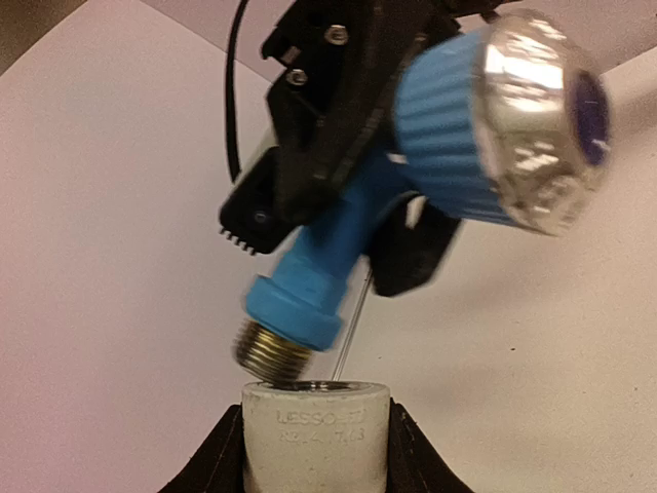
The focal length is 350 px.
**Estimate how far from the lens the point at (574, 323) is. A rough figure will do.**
32 cm

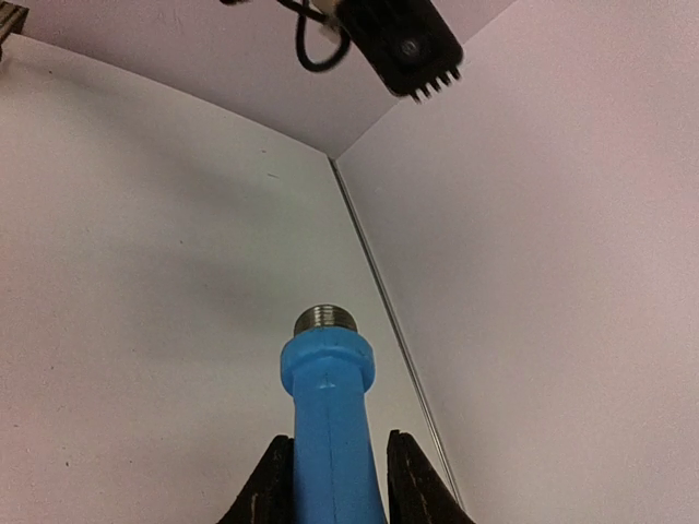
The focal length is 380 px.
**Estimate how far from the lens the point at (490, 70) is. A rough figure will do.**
64 cm

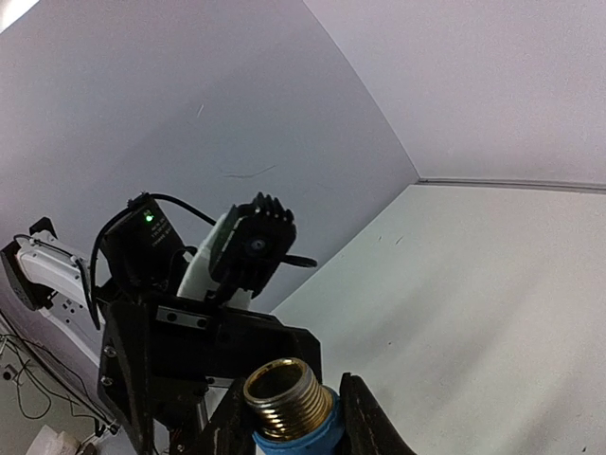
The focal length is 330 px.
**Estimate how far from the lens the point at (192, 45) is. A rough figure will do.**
63 cm

